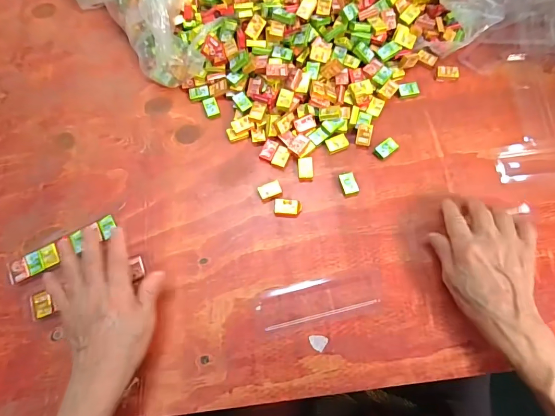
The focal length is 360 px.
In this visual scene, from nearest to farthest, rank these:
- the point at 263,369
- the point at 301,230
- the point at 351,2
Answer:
the point at 263,369 → the point at 301,230 → the point at 351,2

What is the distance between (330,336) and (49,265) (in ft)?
1.022

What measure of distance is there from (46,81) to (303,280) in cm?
43.5

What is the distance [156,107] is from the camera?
469 mm

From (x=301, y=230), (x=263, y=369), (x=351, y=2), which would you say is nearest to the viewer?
(x=263, y=369)

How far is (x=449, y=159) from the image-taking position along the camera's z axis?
0.431 m

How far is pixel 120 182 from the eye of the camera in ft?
1.426

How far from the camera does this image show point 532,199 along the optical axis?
0.410 meters

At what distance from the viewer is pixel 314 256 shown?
0.400 m

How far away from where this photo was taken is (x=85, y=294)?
340 mm

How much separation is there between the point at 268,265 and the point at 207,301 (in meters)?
0.075

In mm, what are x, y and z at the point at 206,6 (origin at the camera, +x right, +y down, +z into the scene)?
(-95, -268, 481)

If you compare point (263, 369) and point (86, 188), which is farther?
point (86, 188)

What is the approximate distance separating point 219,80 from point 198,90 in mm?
30

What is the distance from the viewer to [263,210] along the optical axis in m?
0.417

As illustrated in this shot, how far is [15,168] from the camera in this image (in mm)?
448

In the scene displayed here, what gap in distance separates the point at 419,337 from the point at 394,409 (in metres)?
0.160

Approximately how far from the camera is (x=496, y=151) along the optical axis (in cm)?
42.8

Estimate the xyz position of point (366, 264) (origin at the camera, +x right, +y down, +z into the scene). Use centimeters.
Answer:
(9.7, 6.1, 39.3)

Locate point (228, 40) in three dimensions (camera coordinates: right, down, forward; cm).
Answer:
(-6.2, -21.1, 45.6)

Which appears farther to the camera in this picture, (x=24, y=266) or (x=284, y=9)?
(x=284, y=9)

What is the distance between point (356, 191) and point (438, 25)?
0.262 m

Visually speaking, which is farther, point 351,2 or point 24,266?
point 351,2
